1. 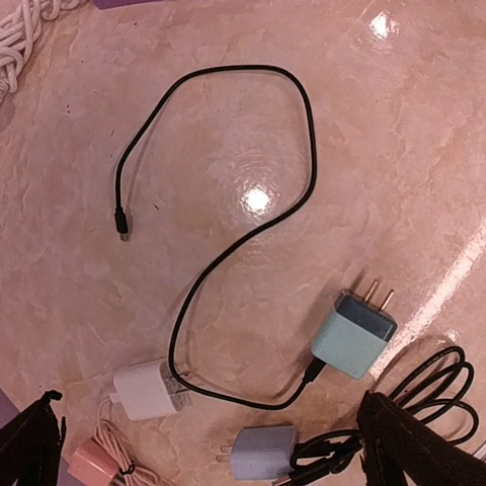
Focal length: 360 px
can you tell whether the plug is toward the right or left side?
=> right
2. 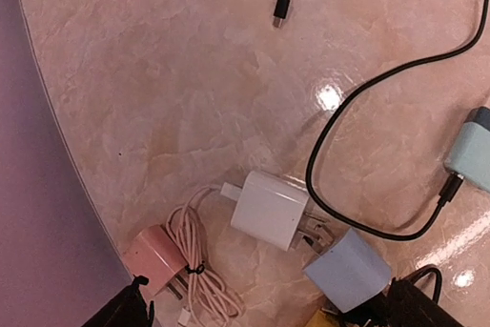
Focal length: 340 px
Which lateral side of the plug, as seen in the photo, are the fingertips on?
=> left
